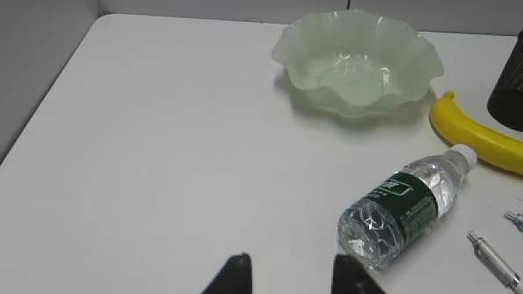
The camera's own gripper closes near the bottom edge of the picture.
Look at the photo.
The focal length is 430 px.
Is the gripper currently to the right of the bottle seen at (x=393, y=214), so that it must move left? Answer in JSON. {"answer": false}
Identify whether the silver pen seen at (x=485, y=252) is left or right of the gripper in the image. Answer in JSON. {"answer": "right"}
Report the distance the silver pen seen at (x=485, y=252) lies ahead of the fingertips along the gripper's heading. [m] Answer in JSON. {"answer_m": 0.256}
